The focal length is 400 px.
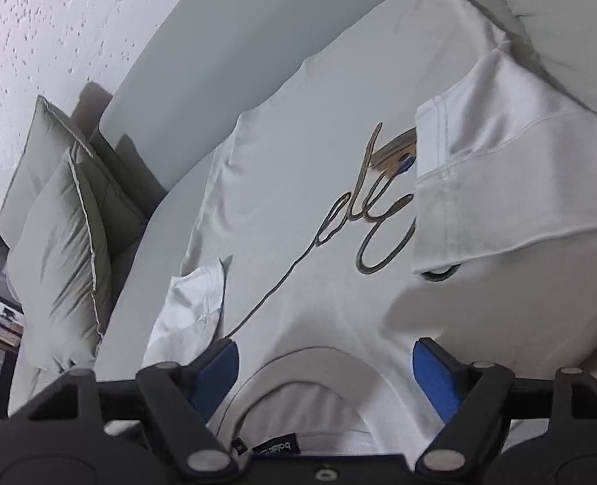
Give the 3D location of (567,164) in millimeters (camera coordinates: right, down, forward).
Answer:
(123, -38, 153)

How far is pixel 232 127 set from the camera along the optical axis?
0.692 m

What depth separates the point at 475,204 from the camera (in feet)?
0.611

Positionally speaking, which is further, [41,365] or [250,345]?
[41,365]

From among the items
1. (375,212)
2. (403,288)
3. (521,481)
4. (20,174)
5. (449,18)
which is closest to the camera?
(521,481)

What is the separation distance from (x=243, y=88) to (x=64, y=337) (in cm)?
62.4

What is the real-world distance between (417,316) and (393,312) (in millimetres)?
16

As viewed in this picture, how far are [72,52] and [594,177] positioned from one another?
1.020m

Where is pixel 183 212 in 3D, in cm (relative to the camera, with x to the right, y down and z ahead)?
(-18.5, -4.9, 62.8)

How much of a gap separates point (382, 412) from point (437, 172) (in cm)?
13.6

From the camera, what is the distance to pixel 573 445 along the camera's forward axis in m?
0.050

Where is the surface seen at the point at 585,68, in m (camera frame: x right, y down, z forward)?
(0.152, -0.096, 0.161)

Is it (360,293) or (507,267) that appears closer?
(507,267)

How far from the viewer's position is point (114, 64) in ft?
2.639

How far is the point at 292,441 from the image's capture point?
0.186m

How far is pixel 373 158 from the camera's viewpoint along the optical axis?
287 millimetres

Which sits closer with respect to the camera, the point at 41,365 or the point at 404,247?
the point at 404,247

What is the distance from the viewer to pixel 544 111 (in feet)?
0.586

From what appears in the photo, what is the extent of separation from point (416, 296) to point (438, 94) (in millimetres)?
163

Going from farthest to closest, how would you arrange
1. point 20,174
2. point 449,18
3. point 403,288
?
point 20,174 → point 449,18 → point 403,288

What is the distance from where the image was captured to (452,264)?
0.178m

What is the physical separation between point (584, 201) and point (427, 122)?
13.7 centimetres

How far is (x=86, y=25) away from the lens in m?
0.714
